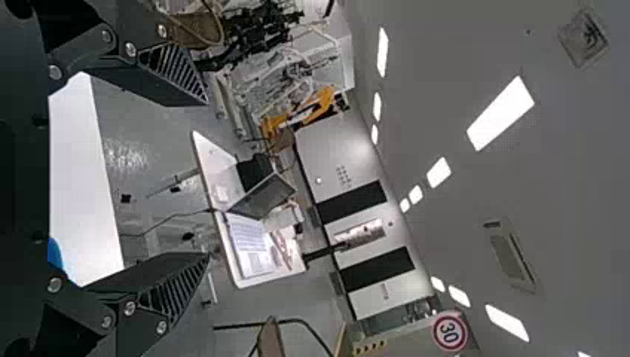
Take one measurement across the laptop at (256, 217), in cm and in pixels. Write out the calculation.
Real span: about 35.0 cm
Opposite edges: (242, 275), (266, 177)
Span in the image = sqrt((266 - 242)^2 + (275 - 177)^2) = 101 px
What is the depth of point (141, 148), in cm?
218.4
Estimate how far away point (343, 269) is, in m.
9.058
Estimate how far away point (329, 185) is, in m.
8.711
